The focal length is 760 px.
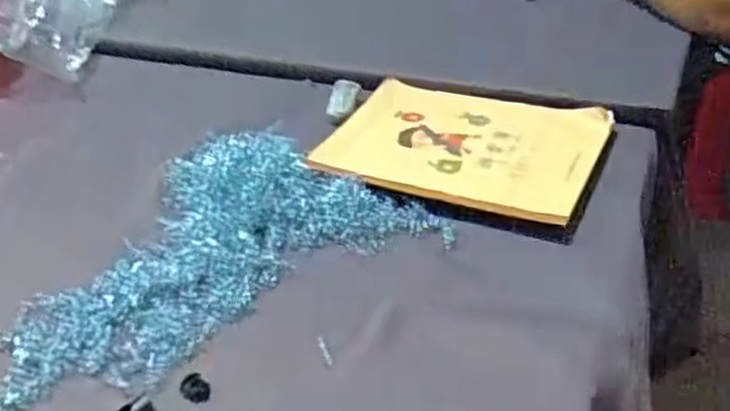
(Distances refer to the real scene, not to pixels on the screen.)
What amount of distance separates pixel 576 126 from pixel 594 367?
0.748ft

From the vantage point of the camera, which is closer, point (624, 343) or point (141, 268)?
point (624, 343)

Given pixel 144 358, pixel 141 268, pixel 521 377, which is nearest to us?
pixel 521 377

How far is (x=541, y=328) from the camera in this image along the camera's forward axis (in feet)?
1.503

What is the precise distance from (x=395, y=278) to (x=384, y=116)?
0.195 metres

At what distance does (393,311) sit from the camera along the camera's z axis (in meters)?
0.481

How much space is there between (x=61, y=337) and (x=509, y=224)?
11.45 inches

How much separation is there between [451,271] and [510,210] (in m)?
0.064

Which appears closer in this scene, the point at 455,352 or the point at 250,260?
the point at 455,352

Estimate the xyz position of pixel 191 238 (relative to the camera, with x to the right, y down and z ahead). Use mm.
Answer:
(-116, 22, 543)

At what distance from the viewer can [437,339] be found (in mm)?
462

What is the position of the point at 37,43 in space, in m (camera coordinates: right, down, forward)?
(-0.309, -0.157, 0.770)

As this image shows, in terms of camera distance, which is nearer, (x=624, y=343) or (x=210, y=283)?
(x=624, y=343)

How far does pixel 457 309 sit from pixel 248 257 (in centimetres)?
14.7

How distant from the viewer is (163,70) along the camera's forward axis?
31.09 inches

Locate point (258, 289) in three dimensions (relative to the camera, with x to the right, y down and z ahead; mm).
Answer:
(-67, 54, 513)

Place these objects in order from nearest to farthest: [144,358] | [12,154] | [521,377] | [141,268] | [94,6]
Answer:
1. [521,377]
2. [144,358]
3. [141,268]
4. [12,154]
5. [94,6]

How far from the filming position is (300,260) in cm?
53.0

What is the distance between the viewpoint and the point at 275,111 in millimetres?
779

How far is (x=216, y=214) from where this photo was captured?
55.4cm

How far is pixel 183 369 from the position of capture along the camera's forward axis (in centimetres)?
46.9

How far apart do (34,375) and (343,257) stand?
0.631ft

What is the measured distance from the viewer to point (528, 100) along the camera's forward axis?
636mm
